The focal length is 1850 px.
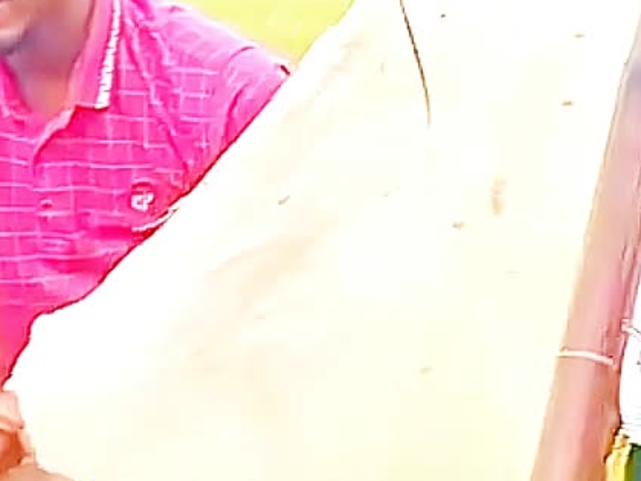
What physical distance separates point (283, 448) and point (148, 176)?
186mm

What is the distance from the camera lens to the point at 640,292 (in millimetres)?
1072

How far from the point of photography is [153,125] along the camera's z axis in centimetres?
107

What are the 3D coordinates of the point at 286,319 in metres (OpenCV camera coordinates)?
(-0.02, 0.04, 0.98)

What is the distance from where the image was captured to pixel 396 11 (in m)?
0.96

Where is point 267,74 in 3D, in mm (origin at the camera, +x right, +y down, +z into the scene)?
(-30, -94, 1048)

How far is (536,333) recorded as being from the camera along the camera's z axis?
3.08ft

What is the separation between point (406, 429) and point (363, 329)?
57 millimetres

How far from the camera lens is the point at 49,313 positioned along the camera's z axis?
109cm

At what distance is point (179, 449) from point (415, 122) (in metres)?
0.21

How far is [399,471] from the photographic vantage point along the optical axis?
3.19 feet

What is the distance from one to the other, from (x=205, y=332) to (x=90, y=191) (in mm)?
143

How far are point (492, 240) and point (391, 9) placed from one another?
131 mm

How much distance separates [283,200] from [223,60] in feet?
0.41

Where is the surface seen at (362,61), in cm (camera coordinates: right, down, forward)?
(2, -9, 96)

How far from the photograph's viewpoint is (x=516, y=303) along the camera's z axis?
94 centimetres

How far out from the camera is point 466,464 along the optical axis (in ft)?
3.14

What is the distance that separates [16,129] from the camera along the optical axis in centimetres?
108
